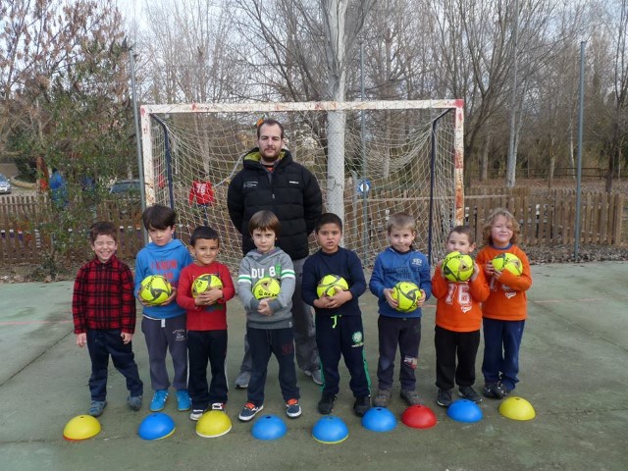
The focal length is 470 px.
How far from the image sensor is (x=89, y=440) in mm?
3113

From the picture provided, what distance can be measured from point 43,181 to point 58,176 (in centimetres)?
42

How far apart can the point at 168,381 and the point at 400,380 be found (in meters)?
1.79

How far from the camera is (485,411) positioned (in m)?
3.35

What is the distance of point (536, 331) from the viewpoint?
502 cm

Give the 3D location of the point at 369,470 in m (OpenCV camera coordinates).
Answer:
(0.32, 1.37, 2.72)

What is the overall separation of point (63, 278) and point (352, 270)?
21.8 feet

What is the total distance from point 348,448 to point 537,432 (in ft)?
4.13

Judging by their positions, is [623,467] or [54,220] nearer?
[623,467]

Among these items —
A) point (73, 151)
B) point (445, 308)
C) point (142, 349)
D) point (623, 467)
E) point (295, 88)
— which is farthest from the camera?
point (295, 88)

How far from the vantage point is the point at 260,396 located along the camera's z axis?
11.0 feet

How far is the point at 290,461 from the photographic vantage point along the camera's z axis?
2.83 meters

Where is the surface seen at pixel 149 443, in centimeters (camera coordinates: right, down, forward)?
(-108, 136, 306)

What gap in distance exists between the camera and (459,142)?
512 cm

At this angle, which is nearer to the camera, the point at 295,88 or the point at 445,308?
the point at 445,308

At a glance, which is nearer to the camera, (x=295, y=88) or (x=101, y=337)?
(x=101, y=337)

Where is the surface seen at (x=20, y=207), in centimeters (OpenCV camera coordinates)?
(-575, -55, 914)

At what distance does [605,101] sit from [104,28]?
1662 centimetres

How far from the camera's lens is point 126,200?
8.95 meters

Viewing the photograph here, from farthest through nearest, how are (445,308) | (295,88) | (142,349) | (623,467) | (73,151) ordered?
(295,88) > (73,151) > (142,349) > (445,308) > (623,467)

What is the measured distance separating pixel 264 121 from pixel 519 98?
13.3 m

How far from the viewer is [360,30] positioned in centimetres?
790

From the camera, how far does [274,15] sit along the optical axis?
10062mm
